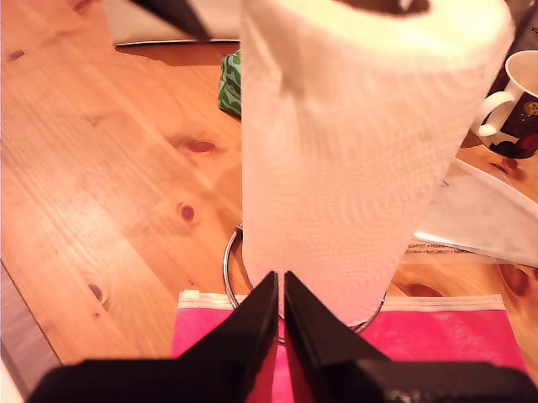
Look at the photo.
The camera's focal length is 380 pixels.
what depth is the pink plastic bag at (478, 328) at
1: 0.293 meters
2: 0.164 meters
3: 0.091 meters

1

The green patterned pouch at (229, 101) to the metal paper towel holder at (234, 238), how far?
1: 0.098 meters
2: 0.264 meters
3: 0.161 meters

3

